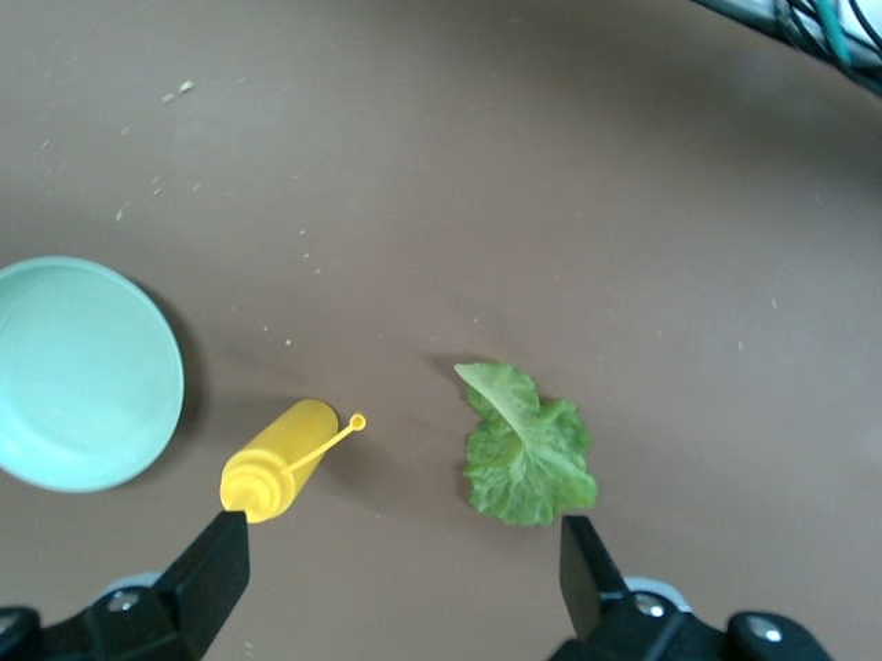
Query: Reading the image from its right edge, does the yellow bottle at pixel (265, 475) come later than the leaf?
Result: Yes
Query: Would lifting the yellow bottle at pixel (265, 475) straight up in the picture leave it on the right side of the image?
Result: No
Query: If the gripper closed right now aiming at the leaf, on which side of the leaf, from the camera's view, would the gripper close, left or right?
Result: Left
